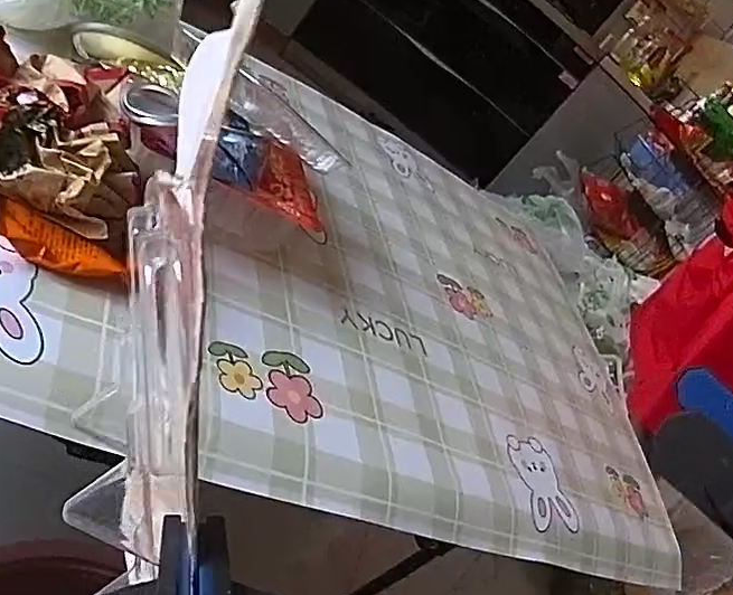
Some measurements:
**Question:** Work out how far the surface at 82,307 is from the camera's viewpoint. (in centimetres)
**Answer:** 35.5 centimetres

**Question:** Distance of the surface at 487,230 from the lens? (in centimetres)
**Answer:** 90.8 centimetres

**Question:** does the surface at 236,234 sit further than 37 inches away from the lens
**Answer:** Nope

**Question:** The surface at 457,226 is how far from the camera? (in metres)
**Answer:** 0.838 metres

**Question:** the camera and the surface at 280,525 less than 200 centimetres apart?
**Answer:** Yep

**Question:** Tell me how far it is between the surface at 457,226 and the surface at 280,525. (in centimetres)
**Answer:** 51.2 centimetres

